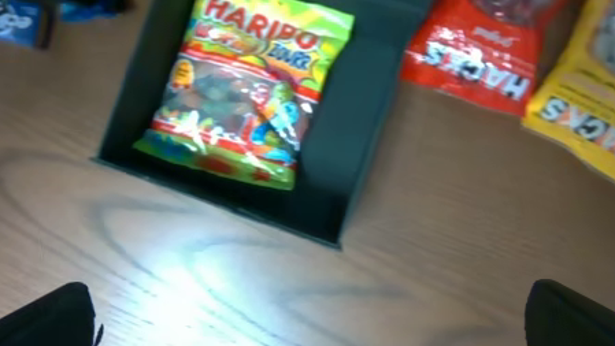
Could you estimate how far the surface at (603, 4) is from the camera?
362 mm.
Using depth, how far is the surface at (559, 245) from the surface at (603, 4)?
206 mm.
Along the viewing direction, how far away is the surface at (519, 238)?
390 mm.
Is the surface at (160, 8) in front of the surface at (60, 327), as seen from the camera? Return a boolean.
False
From the camera's point of view, which is nearer: the surface at (140, 51) or the surface at (559, 245)?
The surface at (140, 51).
For this image, determine the depth of the surface at (584, 287).
388 mm.
